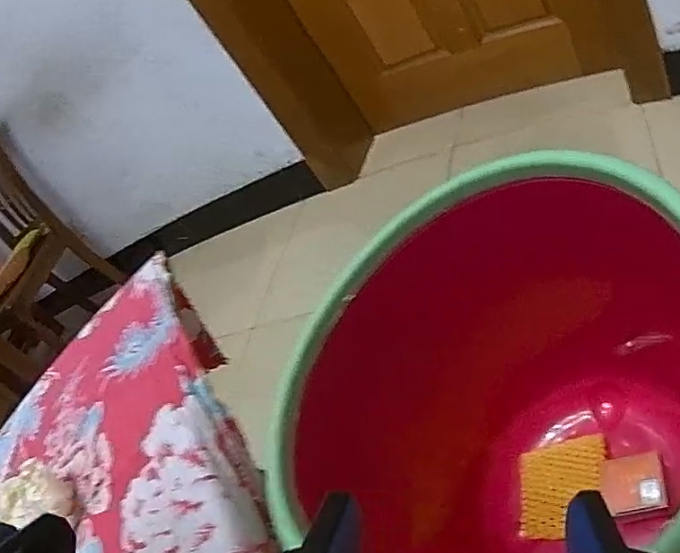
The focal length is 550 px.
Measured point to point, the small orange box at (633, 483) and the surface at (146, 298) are 16.4 inches apart.
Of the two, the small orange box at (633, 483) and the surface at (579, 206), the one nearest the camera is the surface at (579, 206).
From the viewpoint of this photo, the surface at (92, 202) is 74.7 inches away.
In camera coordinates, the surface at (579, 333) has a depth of 14.8 inches.
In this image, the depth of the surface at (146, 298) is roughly 18.1 inches.
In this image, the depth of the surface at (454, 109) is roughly 61.5 inches.
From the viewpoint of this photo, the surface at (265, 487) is 11.3 inches away.
